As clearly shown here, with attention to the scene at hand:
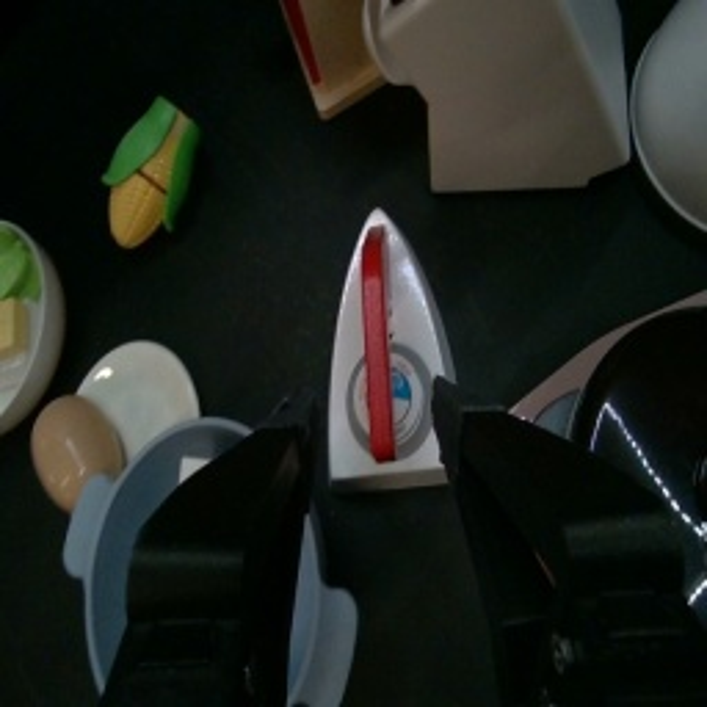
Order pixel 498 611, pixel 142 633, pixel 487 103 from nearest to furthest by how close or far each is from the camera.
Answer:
pixel 142 633
pixel 498 611
pixel 487 103

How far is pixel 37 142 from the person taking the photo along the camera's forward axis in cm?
35.5

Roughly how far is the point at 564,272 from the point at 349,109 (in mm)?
164

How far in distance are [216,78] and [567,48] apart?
0.248m

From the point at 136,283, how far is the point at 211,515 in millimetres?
265

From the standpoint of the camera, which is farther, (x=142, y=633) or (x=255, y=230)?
(x=255, y=230)

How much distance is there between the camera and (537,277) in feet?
0.834

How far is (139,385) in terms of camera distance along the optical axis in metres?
0.283

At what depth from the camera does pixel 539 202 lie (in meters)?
0.264

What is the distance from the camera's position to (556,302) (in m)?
0.249

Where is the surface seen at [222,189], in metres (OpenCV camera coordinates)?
(-0.094, -0.086, 0.306)

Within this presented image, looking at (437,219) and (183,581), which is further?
(437,219)

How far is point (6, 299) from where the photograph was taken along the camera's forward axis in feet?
1.017

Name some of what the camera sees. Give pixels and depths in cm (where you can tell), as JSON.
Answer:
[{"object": "iron", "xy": [382, 354]}, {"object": "corn", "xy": [144, 167], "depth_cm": 28.4}]

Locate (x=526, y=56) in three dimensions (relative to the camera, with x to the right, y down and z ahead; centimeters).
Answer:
(7.9, -10.2, 19.8)

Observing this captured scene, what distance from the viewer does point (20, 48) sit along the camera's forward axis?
0.387 metres

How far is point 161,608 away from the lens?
0.070 metres

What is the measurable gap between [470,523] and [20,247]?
0.354 m
